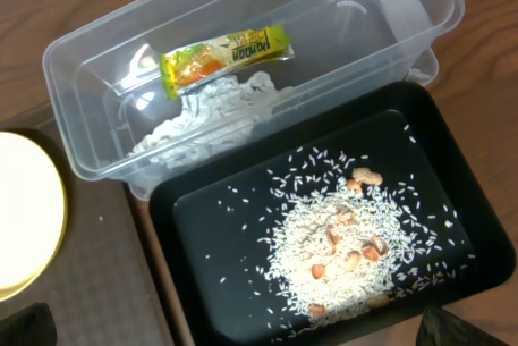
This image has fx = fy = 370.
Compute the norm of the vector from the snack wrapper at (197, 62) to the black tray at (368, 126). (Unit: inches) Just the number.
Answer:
7.1
